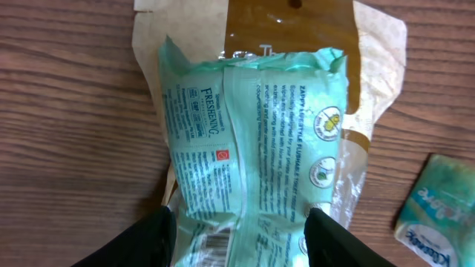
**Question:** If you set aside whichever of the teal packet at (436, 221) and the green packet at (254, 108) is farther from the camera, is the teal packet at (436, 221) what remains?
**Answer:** no

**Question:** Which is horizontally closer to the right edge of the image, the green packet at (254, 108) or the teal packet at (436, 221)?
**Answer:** the teal packet

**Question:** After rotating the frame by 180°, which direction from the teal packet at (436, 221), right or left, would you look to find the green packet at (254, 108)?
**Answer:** right

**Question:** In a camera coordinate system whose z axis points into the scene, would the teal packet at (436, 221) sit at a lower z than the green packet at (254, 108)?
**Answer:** no

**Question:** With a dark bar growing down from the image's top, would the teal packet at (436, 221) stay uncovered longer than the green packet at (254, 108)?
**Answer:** yes

